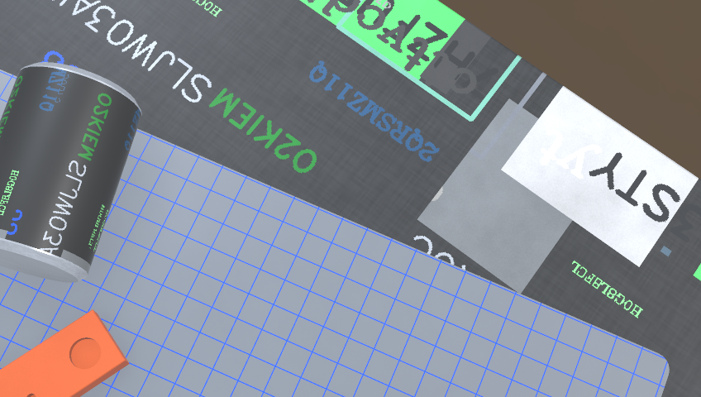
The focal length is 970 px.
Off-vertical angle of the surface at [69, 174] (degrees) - 57 deg
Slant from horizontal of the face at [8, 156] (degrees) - 23 deg
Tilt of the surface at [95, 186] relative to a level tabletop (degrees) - 59 deg
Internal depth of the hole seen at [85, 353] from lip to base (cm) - 0.5 cm
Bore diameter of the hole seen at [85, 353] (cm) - 1.8 cm
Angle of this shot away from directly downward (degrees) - 17 deg
